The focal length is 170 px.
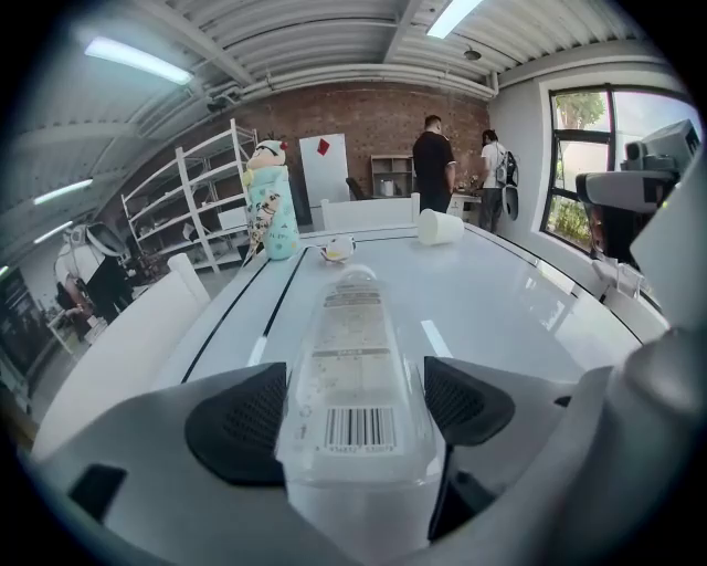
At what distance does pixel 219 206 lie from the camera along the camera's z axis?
2250 millimetres

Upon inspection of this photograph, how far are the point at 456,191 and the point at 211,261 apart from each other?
4191mm

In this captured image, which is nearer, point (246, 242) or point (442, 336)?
point (442, 336)

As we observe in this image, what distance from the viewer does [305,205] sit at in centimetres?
250.2

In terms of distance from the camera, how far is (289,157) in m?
2.099

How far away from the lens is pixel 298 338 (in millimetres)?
141

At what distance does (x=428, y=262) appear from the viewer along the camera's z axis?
24.9cm

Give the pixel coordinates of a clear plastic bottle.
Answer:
(351, 366)

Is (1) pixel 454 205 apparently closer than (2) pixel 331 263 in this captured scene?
No

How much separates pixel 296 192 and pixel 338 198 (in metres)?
0.600

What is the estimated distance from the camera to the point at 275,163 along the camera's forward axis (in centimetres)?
22.6

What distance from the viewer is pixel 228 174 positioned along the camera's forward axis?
6.196 feet

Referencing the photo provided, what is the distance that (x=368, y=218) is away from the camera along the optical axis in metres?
0.612

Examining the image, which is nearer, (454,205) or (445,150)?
(445,150)

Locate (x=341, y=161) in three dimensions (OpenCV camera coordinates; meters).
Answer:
(-0.155, -1.396, 1.725)

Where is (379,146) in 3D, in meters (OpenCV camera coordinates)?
(0.368, -2.020, 2.109)

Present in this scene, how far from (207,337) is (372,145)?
9.507ft

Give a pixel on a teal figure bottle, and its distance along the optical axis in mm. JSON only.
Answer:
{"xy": [271, 200], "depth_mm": 240}

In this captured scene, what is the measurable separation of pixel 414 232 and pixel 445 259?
0.157 meters
